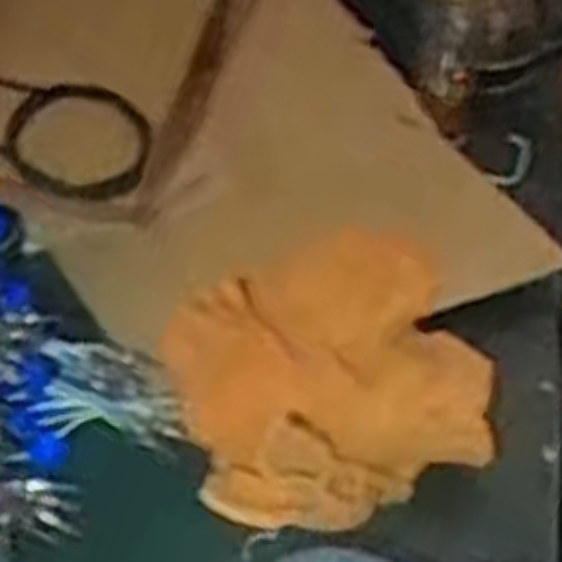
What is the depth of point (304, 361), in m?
1.05
